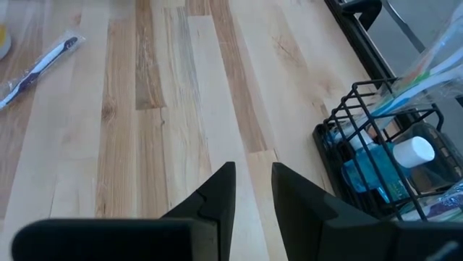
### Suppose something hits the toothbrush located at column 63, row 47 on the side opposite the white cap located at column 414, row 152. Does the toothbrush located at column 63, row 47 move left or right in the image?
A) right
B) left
A) right

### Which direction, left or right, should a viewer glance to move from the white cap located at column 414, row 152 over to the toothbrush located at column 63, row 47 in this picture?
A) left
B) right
A) left

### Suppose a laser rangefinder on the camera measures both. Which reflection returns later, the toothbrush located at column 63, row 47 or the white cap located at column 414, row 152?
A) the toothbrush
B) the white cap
A) the toothbrush

